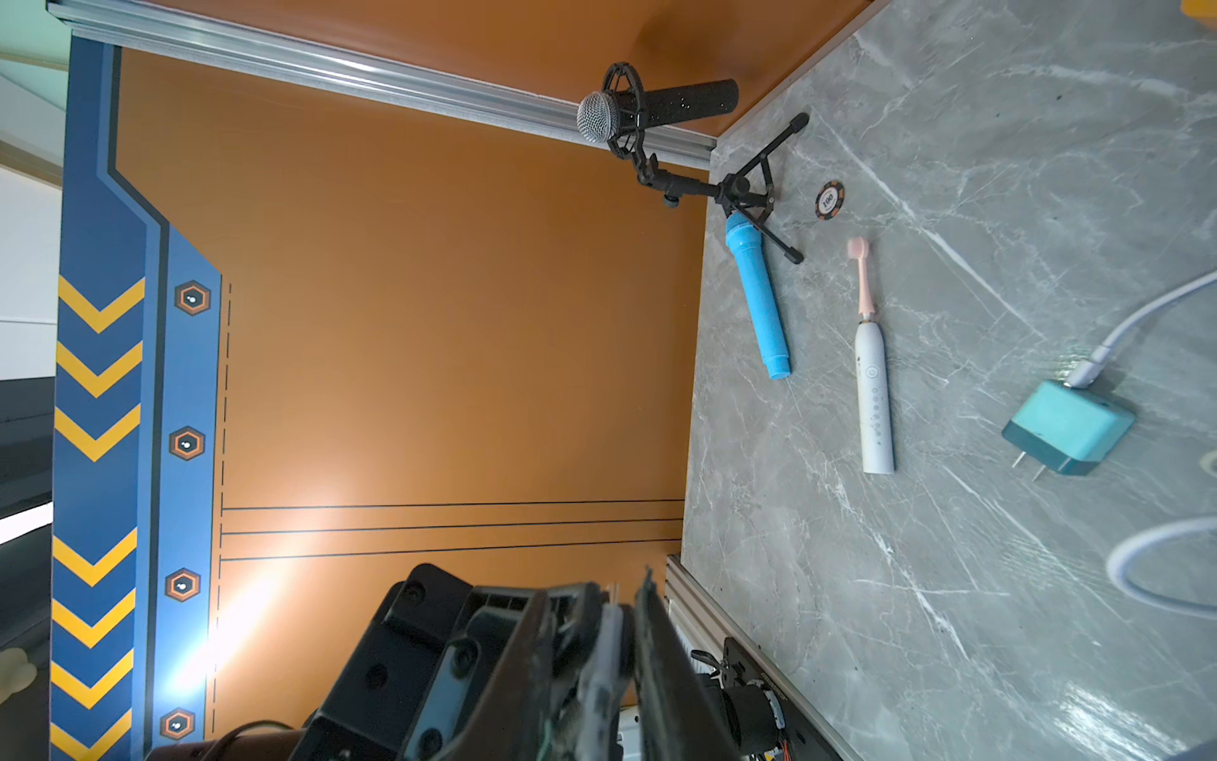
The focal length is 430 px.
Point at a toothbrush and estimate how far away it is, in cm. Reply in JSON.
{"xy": [868, 342], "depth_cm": 41.0}
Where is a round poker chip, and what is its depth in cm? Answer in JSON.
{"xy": [830, 199], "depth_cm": 48.8}
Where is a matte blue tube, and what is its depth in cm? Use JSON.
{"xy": [741, 233], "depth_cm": 58.6}
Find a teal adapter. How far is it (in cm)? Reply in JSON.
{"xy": [1067, 426], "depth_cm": 26.7}
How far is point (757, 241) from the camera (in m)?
0.585
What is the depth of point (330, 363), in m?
0.665
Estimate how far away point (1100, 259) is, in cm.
27.4
